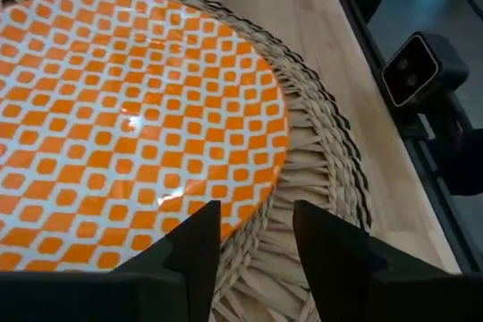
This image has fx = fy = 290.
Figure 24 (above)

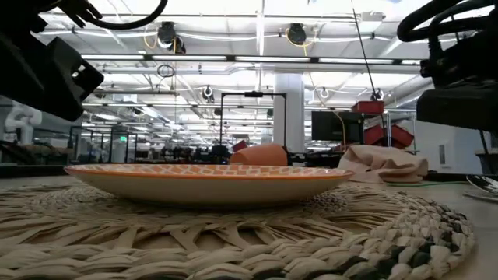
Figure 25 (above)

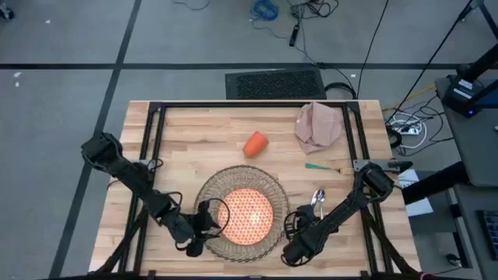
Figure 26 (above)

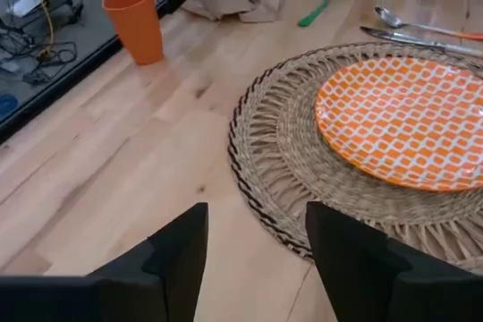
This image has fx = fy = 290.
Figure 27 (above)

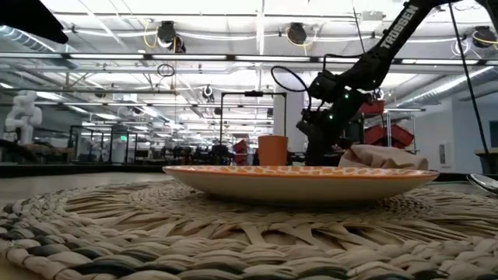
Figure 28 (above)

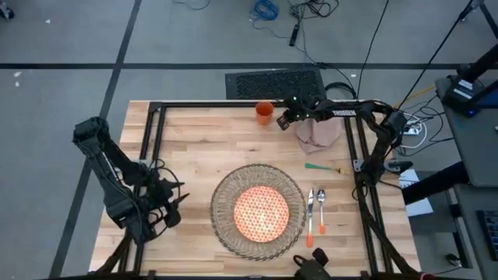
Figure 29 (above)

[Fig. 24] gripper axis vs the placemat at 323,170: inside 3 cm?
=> no
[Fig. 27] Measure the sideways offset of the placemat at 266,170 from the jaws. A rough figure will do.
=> To line the gripper up with the placemat at 266,170, it needs to move 3 cm to the right.
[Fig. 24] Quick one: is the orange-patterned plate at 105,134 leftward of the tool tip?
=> yes
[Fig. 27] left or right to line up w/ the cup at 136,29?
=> Relative to the gripper, the cup at 136,29 is on the left.
